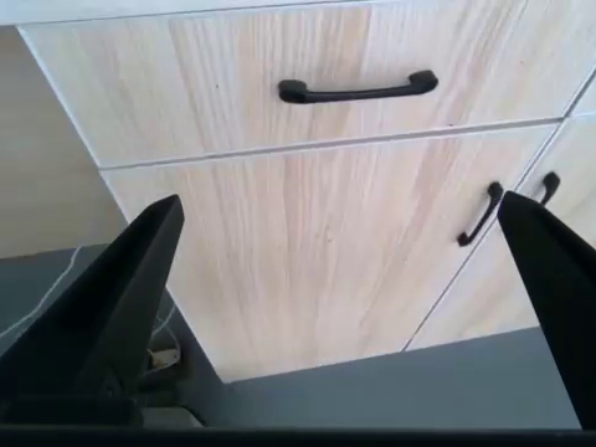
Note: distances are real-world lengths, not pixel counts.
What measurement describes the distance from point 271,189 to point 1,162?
888mm

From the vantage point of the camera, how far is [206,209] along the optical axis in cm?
44.6

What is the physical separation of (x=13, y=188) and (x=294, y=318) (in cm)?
83.0

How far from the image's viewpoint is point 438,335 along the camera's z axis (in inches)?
40.11

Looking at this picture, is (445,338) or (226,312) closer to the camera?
(226,312)

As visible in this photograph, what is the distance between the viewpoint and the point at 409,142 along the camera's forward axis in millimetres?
412

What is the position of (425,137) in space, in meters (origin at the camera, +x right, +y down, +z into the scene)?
(0.130, -0.088, 0.409)

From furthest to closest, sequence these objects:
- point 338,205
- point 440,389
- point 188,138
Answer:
point 440,389 → point 338,205 → point 188,138

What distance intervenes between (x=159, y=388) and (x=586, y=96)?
105.0 cm

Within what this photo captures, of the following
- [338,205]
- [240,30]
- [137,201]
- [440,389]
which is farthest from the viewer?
[440,389]

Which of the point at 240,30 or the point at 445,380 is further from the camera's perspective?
the point at 445,380

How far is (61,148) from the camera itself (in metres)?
0.99

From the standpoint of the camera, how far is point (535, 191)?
561 millimetres

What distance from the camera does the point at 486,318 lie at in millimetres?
962

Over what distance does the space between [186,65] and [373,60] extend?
139mm

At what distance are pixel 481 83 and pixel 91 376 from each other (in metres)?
0.38

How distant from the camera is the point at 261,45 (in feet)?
0.93

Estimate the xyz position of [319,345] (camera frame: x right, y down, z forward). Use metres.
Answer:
(0.052, 0.288, 0.952)

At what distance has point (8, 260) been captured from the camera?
1197mm

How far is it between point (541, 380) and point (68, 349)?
120.0 centimetres

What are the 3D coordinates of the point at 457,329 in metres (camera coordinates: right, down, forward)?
(0.397, 0.265, 0.994)

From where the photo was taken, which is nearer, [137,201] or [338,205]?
[137,201]

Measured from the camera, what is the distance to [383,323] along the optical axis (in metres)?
0.90
